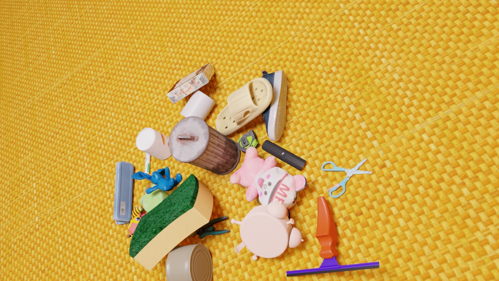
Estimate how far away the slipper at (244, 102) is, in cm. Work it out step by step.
Edges: (215, 125), (272, 86)
True size across the line of sight ≈ 20.5 cm
Apparent size = sqrt((272 - 215)^2 + (125 - 86)^2) = 69 px
Focal length ≈ 360 px
Distance from the camera = focal length * true size / apparent size = 360 * 20.5 / 69 = 107.0 cm
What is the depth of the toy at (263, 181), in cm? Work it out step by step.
Edges: (238, 169), (294, 205)
True size across the line of sight ≈ 18.4 cm
Apparent size = sqrt((294 - 238)^2 + (205 - 169)^2) = 67 px
Distance from the camera = focal length * true size / apparent size = 360 * 18.4 / 67 = 98.9 cm
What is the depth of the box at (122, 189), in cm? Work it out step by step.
Edges: (125, 161), (122, 224)
True size across the line of sight ≈ 21.5 cm
Apparent size = sqrt((125 - 122)^2 + (224 - 161)^2) = 63 px
Distance from the camera = focal length * true size / apparent size = 360 * 21.5 / 63 = 122.9 cm
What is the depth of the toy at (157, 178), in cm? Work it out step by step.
Edges: (132, 175), (182, 178)
True size across the line of sight ≈ 15.9 cm
Apparent size = sqrt((182 - 132)^2 + (178 - 175)^2) = 50 px
Distance from the camera = focal length * true size / apparent size = 360 * 15.9 / 50 = 114.5 cm
